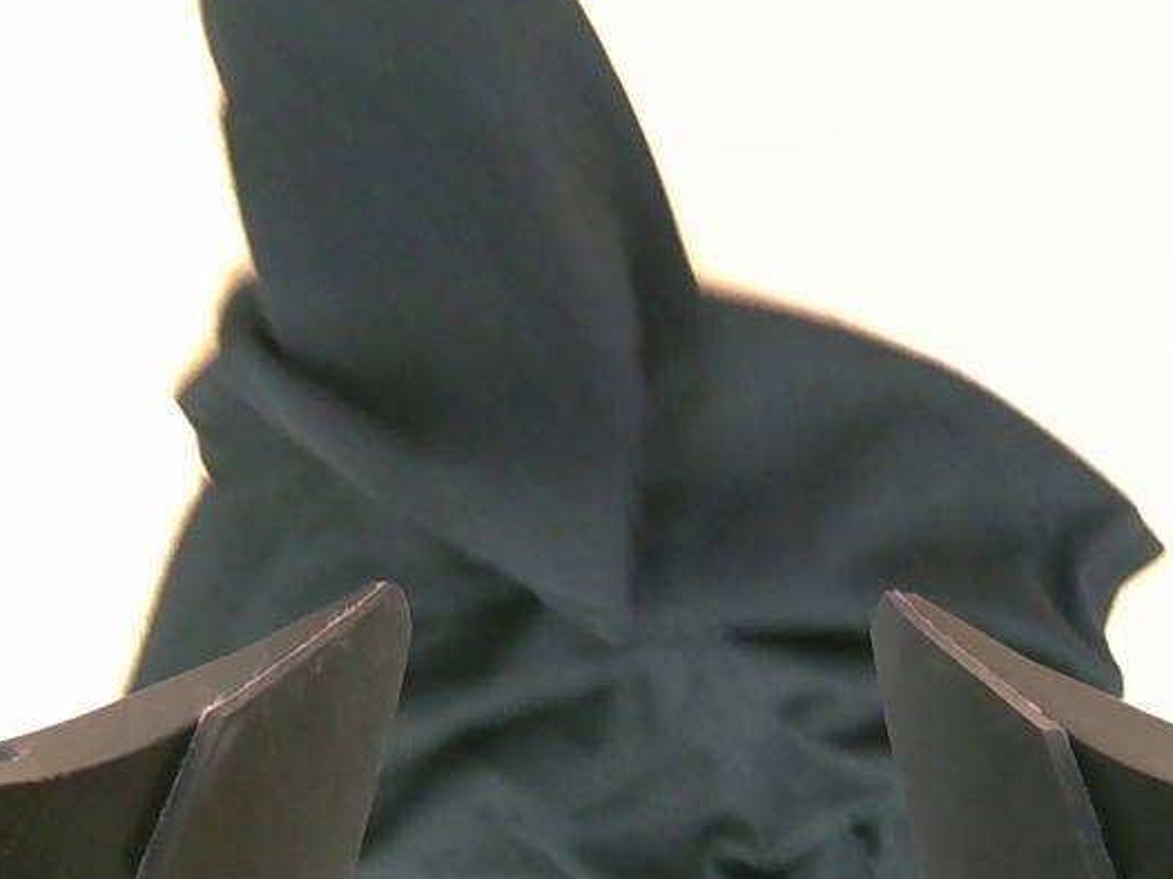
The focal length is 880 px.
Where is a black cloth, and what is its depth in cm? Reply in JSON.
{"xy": [536, 337], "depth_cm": 19.7}
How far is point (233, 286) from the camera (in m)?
0.225
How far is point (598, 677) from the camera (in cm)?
25.6
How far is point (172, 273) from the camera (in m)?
0.227
